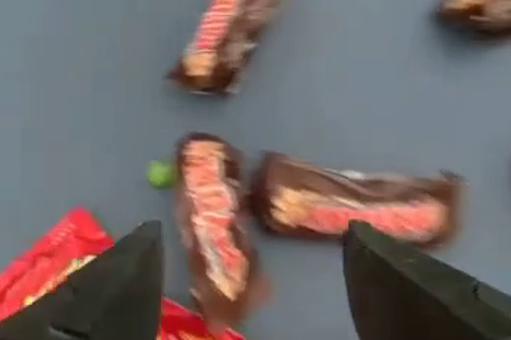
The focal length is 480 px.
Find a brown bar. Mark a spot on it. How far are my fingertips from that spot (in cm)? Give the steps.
Where the fingertips would meet: pixel (256, 242), depth: about 10.9 cm
Brown bar: pixel (311, 197), depth: about 21.5 cm
Ahead = object depth - fingertip depth = 21.5 - 10.9 = 10.6 cm
Right of the fingertips: about 3.5 cm
Down from the fingertips: about -0.2 cm
Distance = sqrt(ahead^2 + right^2 + down^2) = sqrt(10.6^2 + 3.5^2 + (-0.2)^2) = 11.2 cm
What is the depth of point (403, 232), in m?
0.213
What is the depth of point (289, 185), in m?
0.218
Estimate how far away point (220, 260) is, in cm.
19.9
